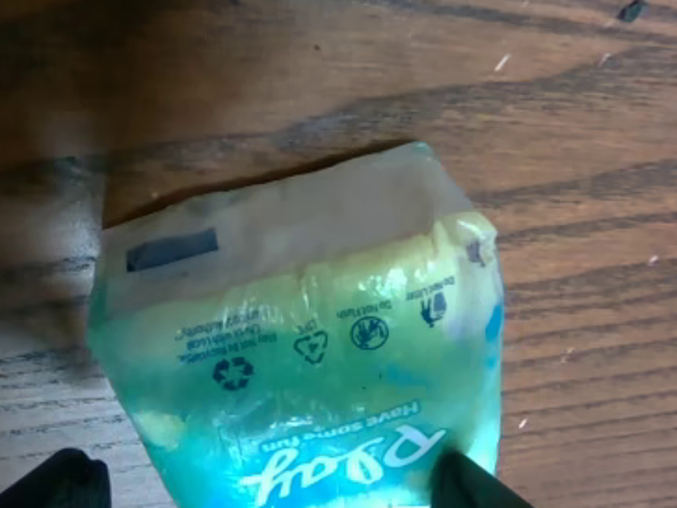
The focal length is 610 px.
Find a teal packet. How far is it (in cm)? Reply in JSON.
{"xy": [296, 304], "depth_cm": 7.5}
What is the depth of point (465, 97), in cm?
8.9
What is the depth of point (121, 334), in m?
0.07
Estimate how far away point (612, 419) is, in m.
0.14
